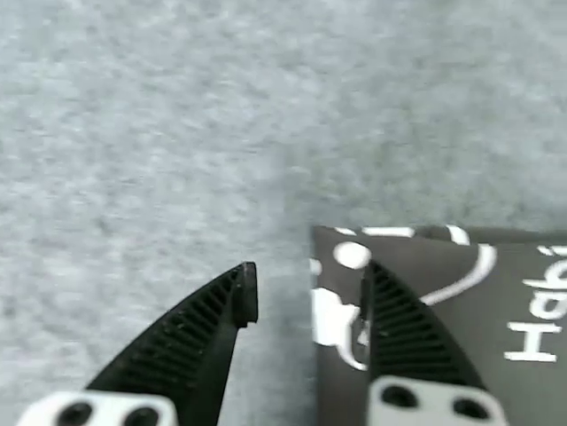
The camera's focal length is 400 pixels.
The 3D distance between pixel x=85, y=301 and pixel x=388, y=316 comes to 12.7 cm.
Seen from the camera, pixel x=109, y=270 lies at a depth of 16.9 cm.
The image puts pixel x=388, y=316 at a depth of 10.1 cm.
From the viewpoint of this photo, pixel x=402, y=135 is 18.1 cm away.
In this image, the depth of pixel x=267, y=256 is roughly 17.9 cm.
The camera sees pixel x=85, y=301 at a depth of 16.9 cm.
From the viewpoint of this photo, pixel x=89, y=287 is 16.8 cm away.
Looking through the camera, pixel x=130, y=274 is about 17.1 cm away.
